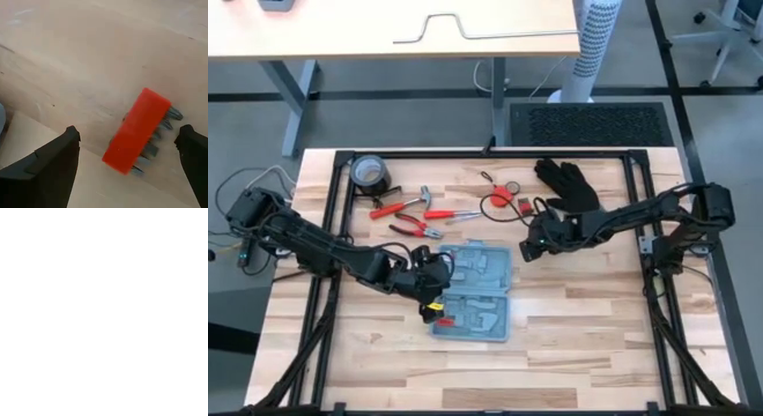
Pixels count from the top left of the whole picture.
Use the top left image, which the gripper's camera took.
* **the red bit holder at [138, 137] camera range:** 0.100 m
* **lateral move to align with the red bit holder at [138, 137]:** 0.003 m to the right
